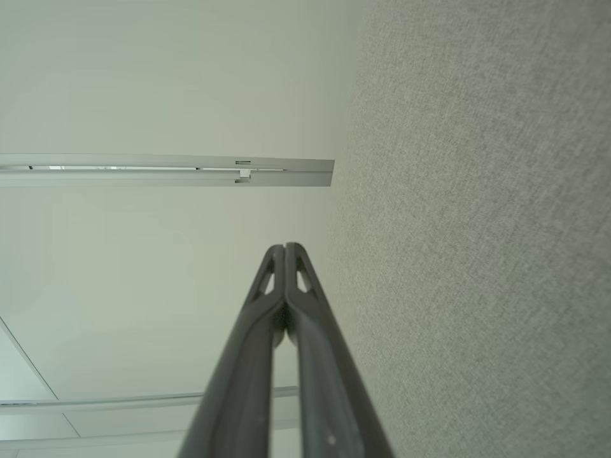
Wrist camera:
Pixel x=120, y=278: more than 60 in from the lens or not? Format: JSON

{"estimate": false}

Please report the distance between the lens and the pale wall at x=91, y=285. I need it in inches. Format: JSON

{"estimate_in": 33.7}

How far is pixel x=50, y=404 from where the picture was taken? I need it in inches. Format: JSON

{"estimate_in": 43.7}

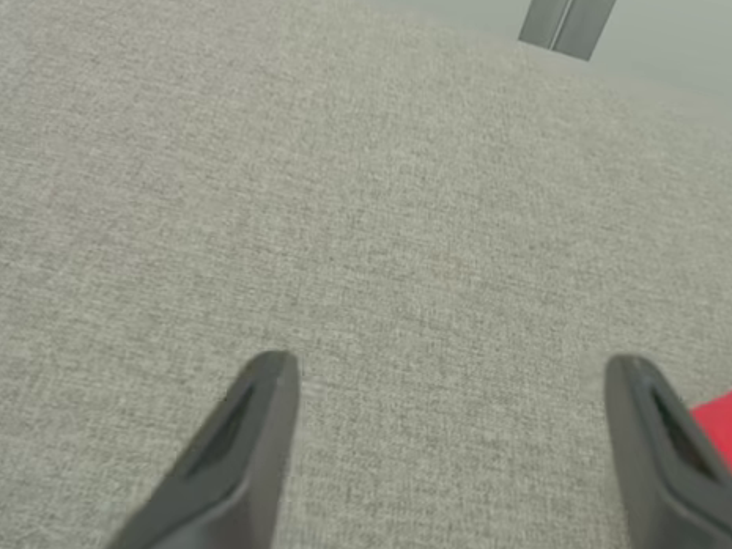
Pixel x=388, y=516: more than 20 in from the lens or not? Format: JSON

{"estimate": false}

Please report the distance between the lens and pixel x=271, y=331. I need it in inches. Format: JSON

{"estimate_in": 8.0}

How far is pixel x=52, y=85 from where the picture was taken? I need it in inches. Format: JSON

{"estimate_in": 10.5}

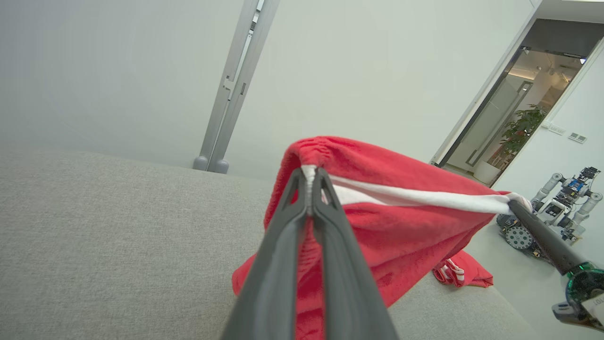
Pixel x=533, y=41: more than 200 in from the lens or not? Format: JSON

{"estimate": false}

Please report the distance between the lens and the open doorway at x=533, y=94. I need it in inches. Format: JSON

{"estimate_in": 131.0}

How far is pixel x=71, y=133 from where the picture was taken? I need it in inches. Format: JSON

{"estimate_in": 22.6}

